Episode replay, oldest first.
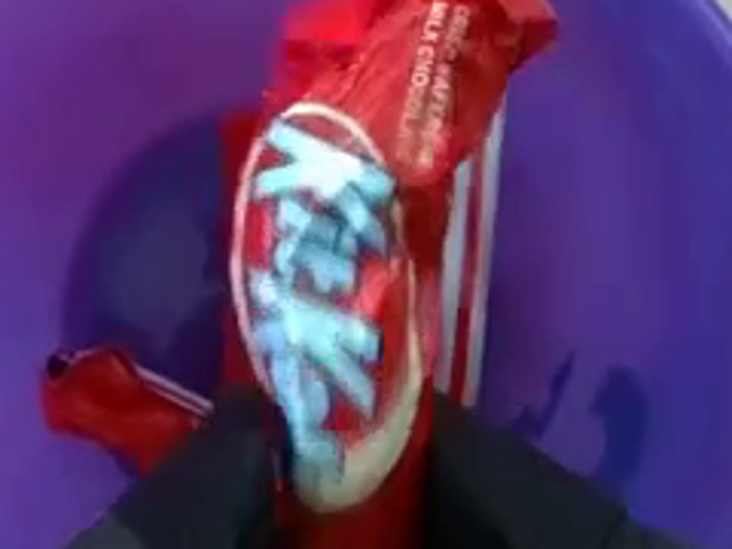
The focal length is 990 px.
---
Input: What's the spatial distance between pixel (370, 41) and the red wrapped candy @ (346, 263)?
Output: 2.3 cm
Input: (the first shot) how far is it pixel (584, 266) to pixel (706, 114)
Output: 5.9 cm
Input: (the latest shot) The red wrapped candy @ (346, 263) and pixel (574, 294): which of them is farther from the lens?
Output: Pixel (574, 294)
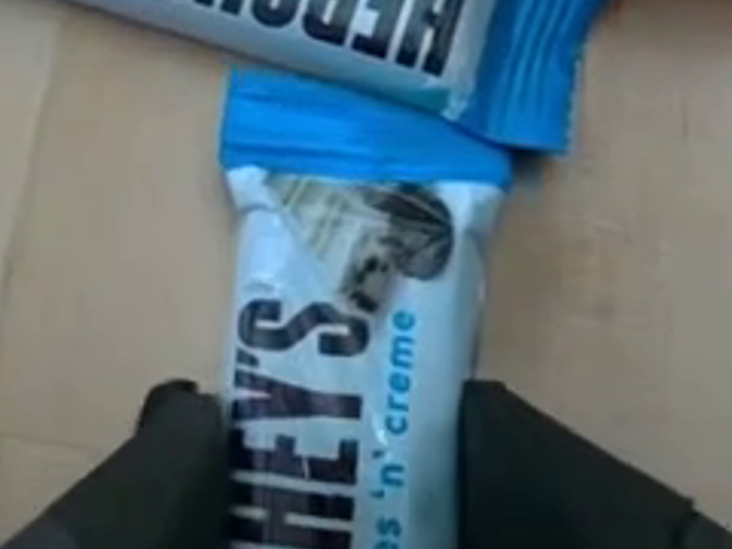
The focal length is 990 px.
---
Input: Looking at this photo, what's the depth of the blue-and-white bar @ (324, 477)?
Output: 10.3 cm
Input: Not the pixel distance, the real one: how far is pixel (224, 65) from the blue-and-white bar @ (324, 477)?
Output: 5.2 cm
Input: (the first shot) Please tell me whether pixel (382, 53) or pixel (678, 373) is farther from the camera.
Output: Pixel (678, 373)
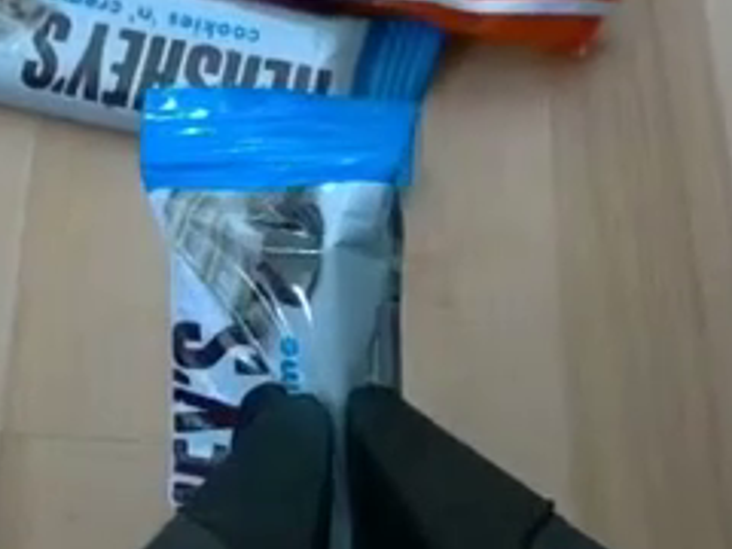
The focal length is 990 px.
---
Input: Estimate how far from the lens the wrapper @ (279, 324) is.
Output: 11.1 cm
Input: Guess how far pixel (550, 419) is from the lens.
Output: 16.2 cm
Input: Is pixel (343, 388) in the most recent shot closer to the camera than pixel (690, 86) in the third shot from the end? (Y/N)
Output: Y
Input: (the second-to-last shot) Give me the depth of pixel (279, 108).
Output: 11.8 cm
